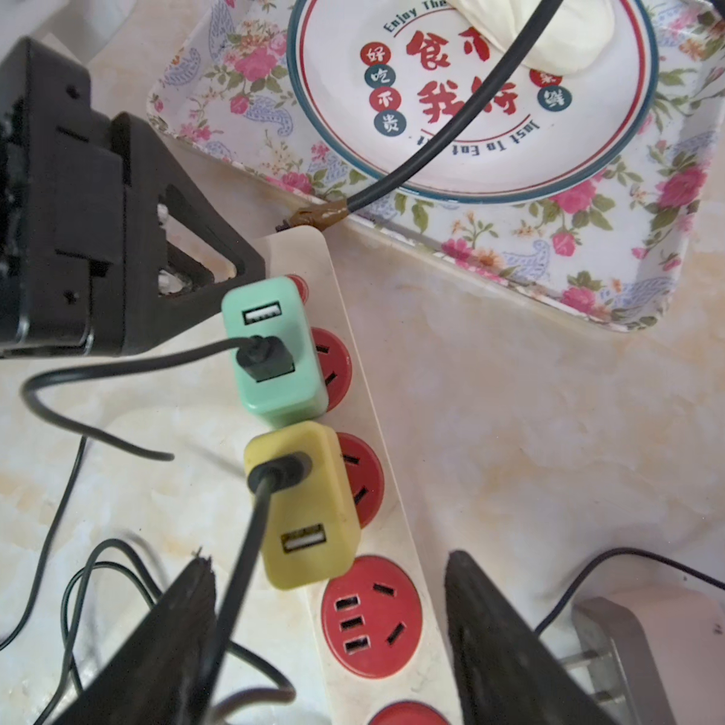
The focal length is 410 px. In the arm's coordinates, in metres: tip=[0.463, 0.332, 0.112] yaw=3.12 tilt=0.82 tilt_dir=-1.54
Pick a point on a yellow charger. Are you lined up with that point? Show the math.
Yellow charger: pixel (304, 501)
Going straight down, the gripper lands at: (335, 570)
Error right in the picture ≈ -0.008 m
Error up in the picture ≈ 0.017 m
Picture right, in the arm's axes = (cos(yaw), sin(yaw)) = (cos(3.12), sin(3.12)) = (-1.000, 0.022)
Picture up, in the arm's axes = (-sin(yaw), cos(yaw)) = (-0.022, -1.000)
Move = error right · picture right + error up · picture up = -0.008 · (-1.000, 0.022) + 0.017 · (-0.022, -1.000) = (0.008, -0.017) m
New position = tip + move = (0.463, 0.332) + (0.008, -0.017) = (0.471, 0.315) m
Length of the move = √(0.008² + (-0.017)²) = 0.019 m
Lined up (within 0.02 m)? 0.019 < 0.02, so yes
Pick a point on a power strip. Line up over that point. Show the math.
Power strip: pixel (301, 249)
Going straight down, the gripper lands at: (335, 570)
Error right in the picture ≈ -0.019 m
Error up in the picture ≈ 0.125 m
Picture right, in the arm's axes = (cos(yaw), sin(yaw)) = (cos(3.12), sin(3.12)) = (-1.000, 0.022)
Picture up, in the arm's axes = (-sin(yaw), cos(yaw)) = (-0.022, -1.000)
Move = error right · picture right + error up · picture up = -0.019 · (-1.000, 0.022) + 0.125 · (-0.022, -1.000) = (0.016, -0.125) m
New position = tip + move = (0.463, 0.332) + (0.016, -0.125) = (0.479, 0.207) m
Length of the move = √(0.016² + (-0.125)²) = 0.126 m
Lined up already (within 0.02 m)? 0.126 ≥ 0.02, so no
